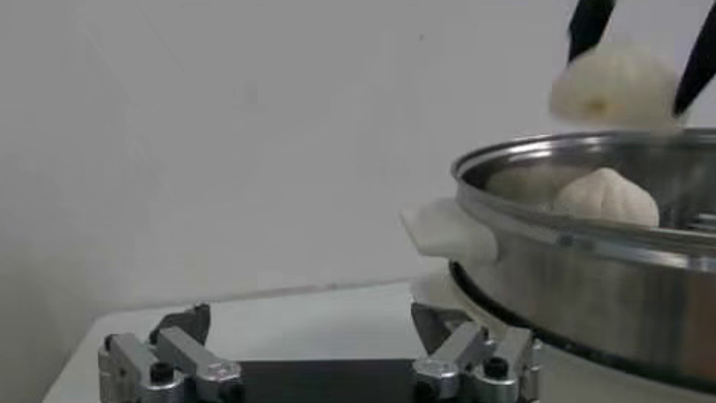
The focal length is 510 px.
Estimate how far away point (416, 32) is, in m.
0.623
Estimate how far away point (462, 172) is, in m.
0.367
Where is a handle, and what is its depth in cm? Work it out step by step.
Location: (446, 233)
Edge pixels: (414, 246), (485, 225)
Size in the image = sqrt((485 - 414)**2 + (246 - 225)**2) = 74 px
True size ~ 4.4 cm
Distance = focal length * true size / size in the image = 510 * 4.4 / 74 = 30.3 cm
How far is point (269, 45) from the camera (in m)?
0.618
